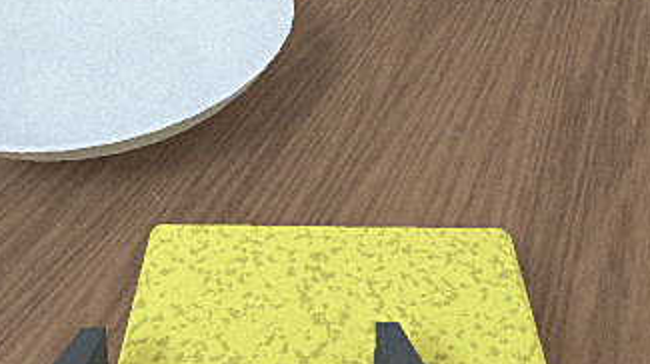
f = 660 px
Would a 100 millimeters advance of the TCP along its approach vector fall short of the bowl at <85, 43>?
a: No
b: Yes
b
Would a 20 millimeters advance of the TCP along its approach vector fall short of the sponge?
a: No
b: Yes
a
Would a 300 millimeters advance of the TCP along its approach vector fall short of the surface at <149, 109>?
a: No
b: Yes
a
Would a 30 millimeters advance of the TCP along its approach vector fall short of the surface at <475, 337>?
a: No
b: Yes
a
